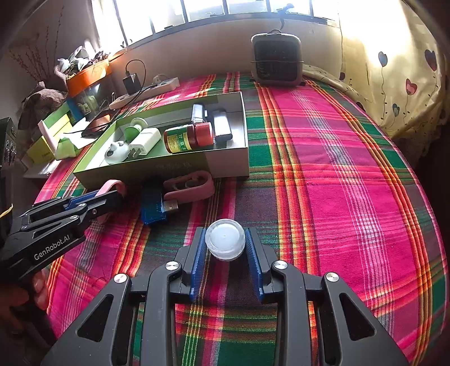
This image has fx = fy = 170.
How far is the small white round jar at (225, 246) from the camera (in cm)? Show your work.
True size ≈ 2.8 cm
Edges: (225, 219), (225, 261)
Size in pixels = 261 - 219 = 42 px
Depth = focal length · true size / size in pixels = 170 · 2.8 / 42 = 11.3 cm
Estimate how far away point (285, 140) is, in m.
0.196
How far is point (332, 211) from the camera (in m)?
0.128
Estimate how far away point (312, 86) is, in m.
0.334
